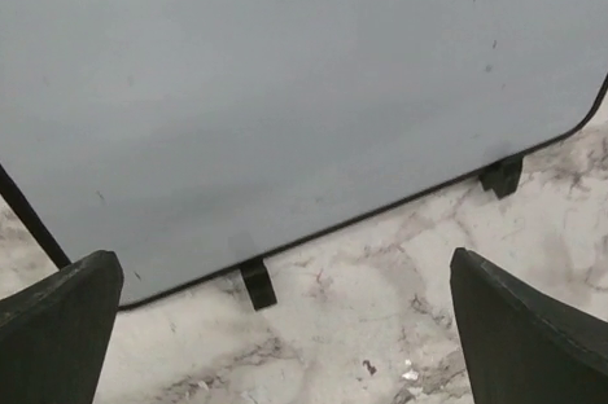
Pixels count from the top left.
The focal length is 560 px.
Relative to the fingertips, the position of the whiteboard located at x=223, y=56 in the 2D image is higher.
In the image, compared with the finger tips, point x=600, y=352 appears lower.
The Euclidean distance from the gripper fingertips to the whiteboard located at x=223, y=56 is 3.2 in.
